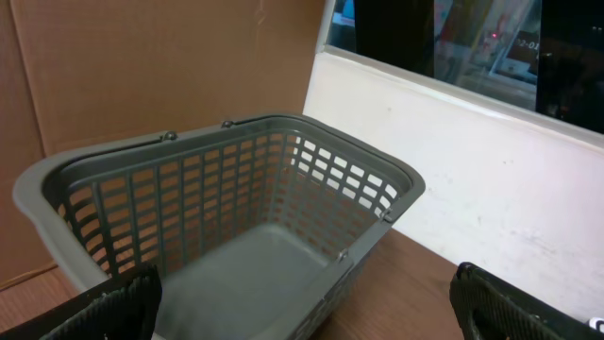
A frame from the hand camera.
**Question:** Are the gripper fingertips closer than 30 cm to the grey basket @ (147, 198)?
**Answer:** No

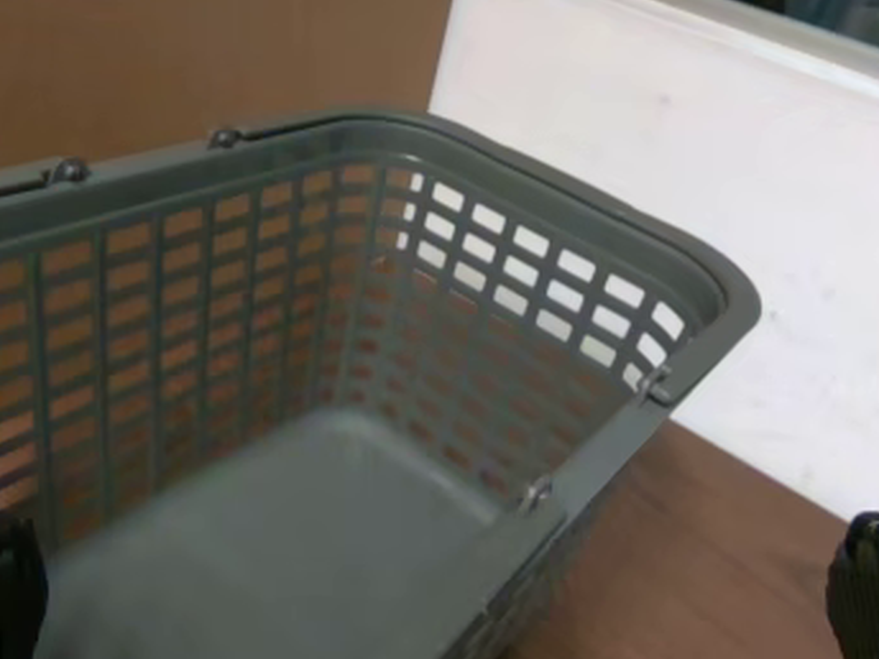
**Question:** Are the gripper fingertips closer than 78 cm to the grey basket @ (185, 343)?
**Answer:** Yes

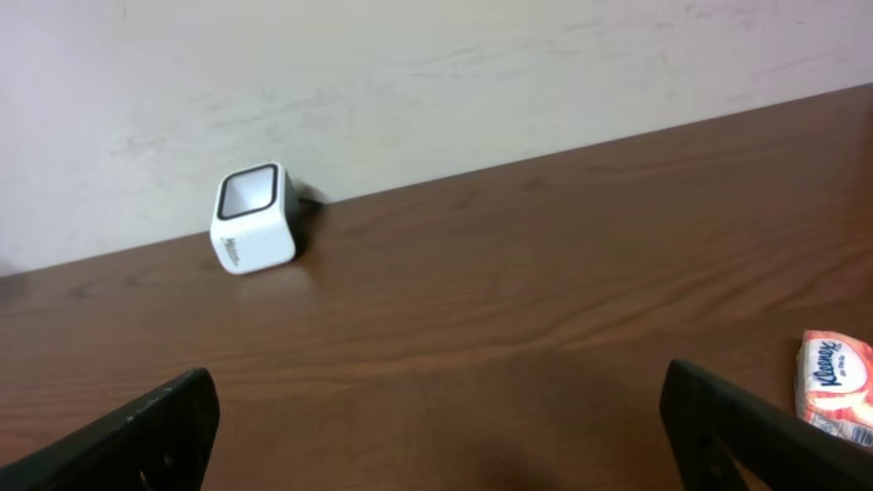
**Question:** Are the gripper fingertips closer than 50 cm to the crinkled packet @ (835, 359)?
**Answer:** Yes

